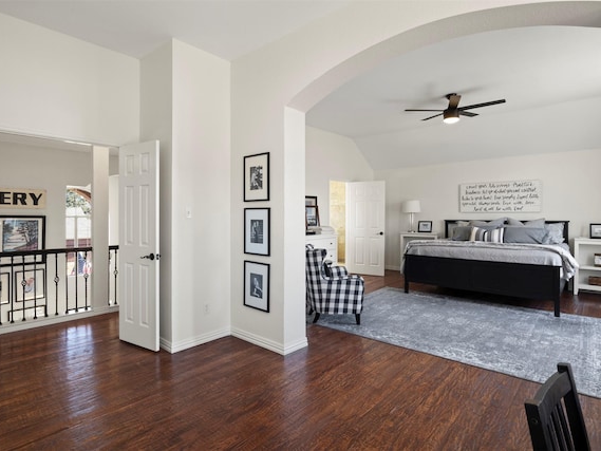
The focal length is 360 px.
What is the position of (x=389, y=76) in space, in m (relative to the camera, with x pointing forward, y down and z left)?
(4.40, -1.81, -1.07)

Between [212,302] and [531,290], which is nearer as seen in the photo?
[212,302]

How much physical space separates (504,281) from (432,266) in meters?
1.01

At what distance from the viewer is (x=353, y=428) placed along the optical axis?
7.24ft

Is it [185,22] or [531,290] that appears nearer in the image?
[185,22]

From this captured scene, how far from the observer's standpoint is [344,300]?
4200mm

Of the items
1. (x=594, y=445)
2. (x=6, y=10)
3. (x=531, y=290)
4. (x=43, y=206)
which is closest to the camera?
(x=594, y=445)

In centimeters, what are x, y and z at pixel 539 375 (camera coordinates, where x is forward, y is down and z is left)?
(296, 121, -192)

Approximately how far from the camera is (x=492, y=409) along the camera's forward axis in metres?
2.46

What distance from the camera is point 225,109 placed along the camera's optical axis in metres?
3.82

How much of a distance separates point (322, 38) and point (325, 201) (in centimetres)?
449

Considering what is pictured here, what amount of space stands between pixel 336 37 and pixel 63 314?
435 cm

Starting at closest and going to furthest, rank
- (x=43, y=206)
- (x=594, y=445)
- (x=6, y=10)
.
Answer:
(x=594, y=445) → (x=6, y=10) → (x=43, y=206)

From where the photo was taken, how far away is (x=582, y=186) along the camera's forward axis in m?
6.32

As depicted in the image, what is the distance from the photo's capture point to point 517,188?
22.7 ft

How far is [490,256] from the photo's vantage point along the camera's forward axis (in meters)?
5.28

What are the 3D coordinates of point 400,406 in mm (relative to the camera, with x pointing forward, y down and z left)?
(2473, 1230, -681)

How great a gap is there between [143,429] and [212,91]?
3.06 metres

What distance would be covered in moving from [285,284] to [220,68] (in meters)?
2.37

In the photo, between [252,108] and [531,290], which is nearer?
[252,108]

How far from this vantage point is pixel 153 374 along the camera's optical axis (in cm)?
290

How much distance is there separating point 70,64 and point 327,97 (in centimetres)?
319

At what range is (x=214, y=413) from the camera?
2.33 m
